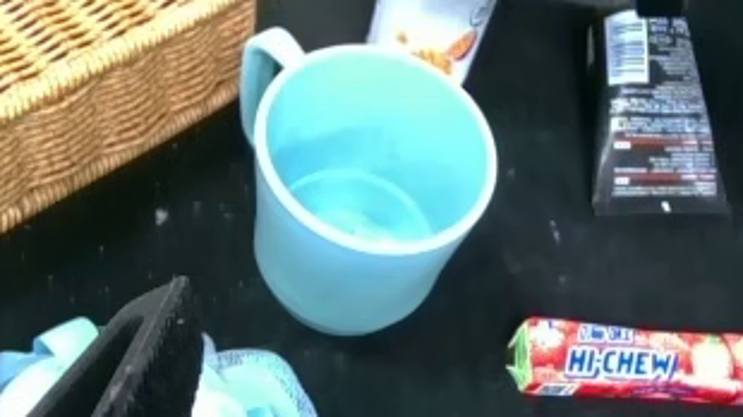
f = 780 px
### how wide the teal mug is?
For the teal mug, the width is 7.6 cm.

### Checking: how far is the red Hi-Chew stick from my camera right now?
The z-distance from the camera to the red Hi-Chew stick is 32.1 cm.

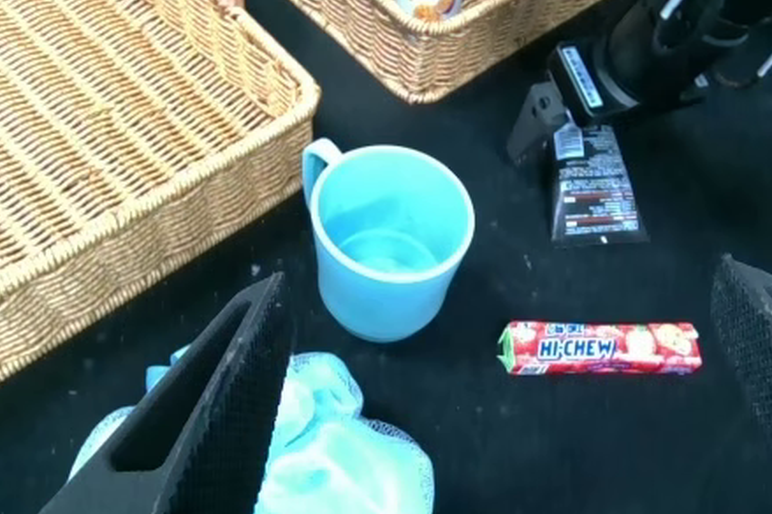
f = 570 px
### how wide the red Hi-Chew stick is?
For the red Hi-Chew stick, the width is 2.9 cm.

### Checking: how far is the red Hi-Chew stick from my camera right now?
The z-distance from the camera to the red Hi-Chew stick is 34.0 cm.

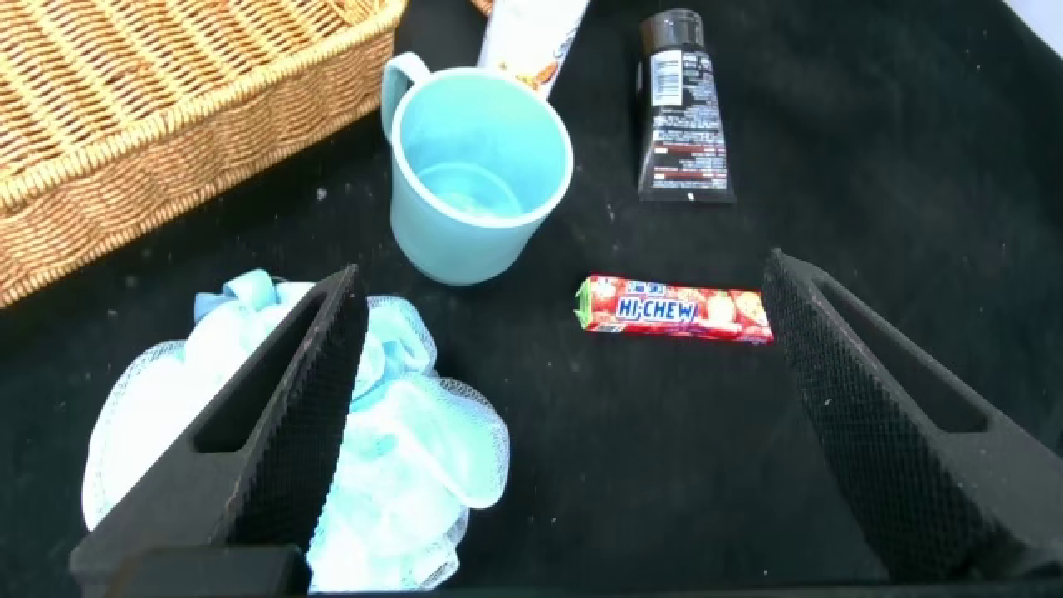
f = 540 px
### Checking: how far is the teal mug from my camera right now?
The z-distance from the camera to the teal mug is 27.3 cm.

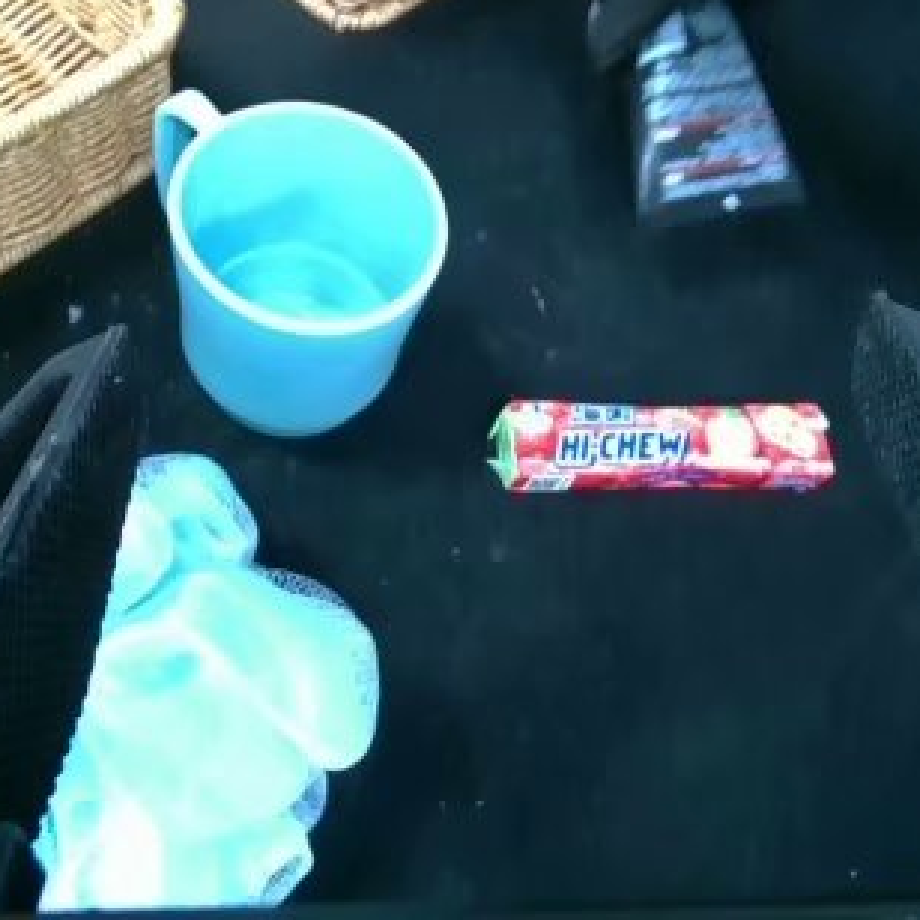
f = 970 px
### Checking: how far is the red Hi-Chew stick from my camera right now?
The z-distance from the camera to the red Hi-Chew stick is 33.9 cm.

